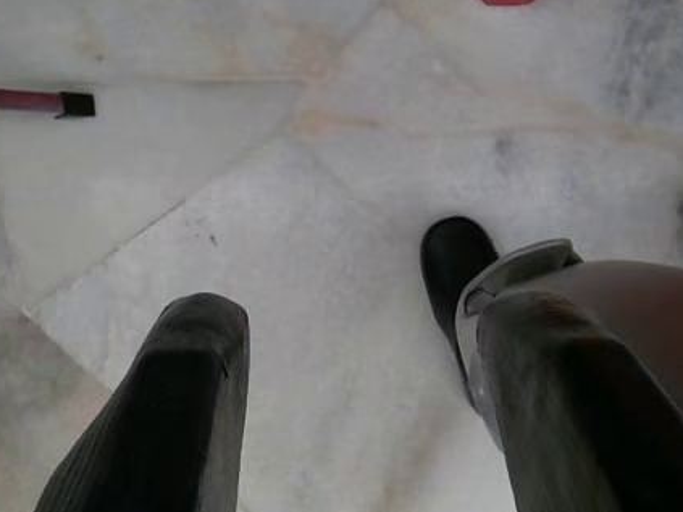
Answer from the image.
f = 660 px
**Question:** Which of the point at column 636, row 373 and the point at column 470, row 427 is at the greater distance from the camera?
**Answer:** point at column 470, row 427

**Question:** Find the distance between the point at column 470, row 427 and the point at column 636, row 373. In cm, please. Leave out the unit.
**Answer:** 59.2

**Question:** Estimate the distance from the camera to the point at column 280, row 149. In cm, please. Leave out the unit.
**Answer:** 63.1

